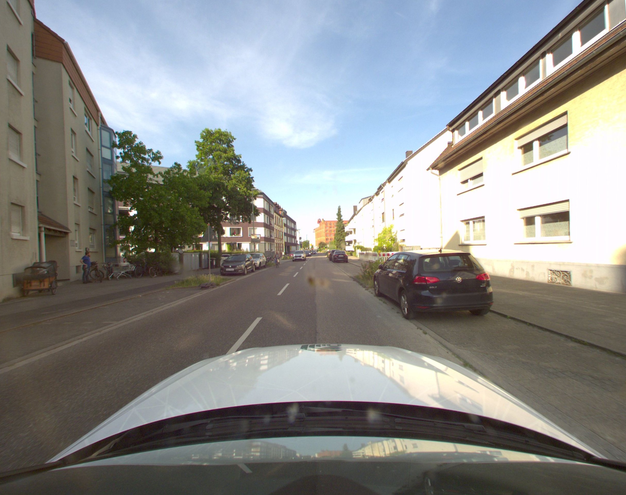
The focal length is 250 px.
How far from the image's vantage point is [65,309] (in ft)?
23.3

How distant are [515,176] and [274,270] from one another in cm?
1622

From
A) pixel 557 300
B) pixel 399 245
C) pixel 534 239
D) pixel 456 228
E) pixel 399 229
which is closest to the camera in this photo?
pixel 557 300

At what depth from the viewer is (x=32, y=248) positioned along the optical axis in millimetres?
10298

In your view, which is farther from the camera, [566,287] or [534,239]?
[534,239]

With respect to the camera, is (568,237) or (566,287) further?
(568,237)

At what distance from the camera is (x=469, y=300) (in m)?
4.66

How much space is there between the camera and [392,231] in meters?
30.6

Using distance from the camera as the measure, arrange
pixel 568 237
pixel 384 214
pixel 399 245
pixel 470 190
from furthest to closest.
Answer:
pixel 384 214
pixel 399 245
pixel 470 190
pixel 568 237

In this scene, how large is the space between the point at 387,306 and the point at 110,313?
738 centimetres

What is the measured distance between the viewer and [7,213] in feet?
28.7

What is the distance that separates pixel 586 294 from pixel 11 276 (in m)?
17.8

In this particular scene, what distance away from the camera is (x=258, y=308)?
6.73 m

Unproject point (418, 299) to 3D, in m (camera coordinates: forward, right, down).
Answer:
(4.89, 2.10, 1.03)

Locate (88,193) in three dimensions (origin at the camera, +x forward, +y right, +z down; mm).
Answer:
(18175, -16069, -3828)

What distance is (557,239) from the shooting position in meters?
8.16

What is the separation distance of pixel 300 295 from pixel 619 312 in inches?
291

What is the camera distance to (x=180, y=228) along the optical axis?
66.4 feet

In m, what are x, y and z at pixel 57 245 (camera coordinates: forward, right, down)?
(13.71, -13.79, -0.08)

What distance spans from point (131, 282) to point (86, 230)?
699cm

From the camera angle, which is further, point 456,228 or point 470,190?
point 456,228

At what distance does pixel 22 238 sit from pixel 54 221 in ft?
17.2

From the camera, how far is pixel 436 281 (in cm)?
443
